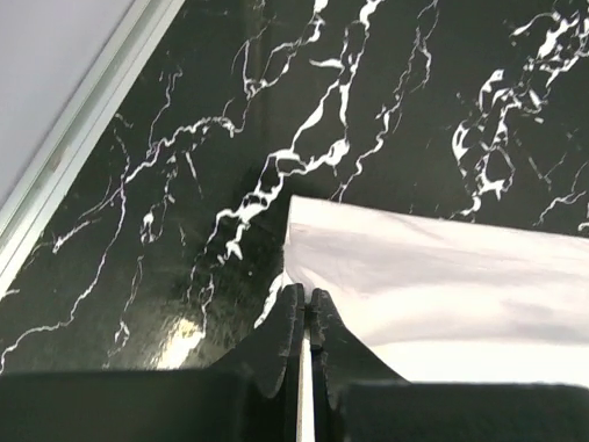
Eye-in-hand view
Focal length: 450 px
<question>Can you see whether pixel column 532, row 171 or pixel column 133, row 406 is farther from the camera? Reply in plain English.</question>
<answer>Pixel column 532, row 171 is more distant.</answer>
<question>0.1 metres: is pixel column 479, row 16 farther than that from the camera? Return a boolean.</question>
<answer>true</answer>
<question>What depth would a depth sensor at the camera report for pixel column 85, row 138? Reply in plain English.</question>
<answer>I'd say 0.301 metres.</answer>
